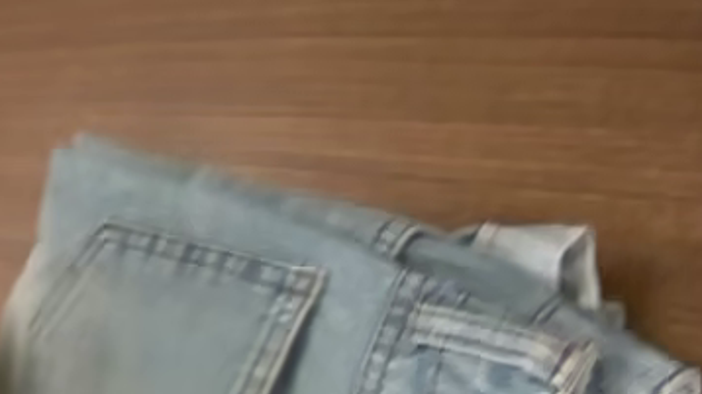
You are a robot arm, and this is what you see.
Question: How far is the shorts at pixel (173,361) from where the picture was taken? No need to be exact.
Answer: Approximately 25 centimeters

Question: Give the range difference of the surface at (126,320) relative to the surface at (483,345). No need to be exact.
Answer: Approximately 8 centimeters

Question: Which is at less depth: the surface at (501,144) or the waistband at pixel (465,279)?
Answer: The waistband at pixel (465,279)

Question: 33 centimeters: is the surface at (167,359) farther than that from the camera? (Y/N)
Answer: N

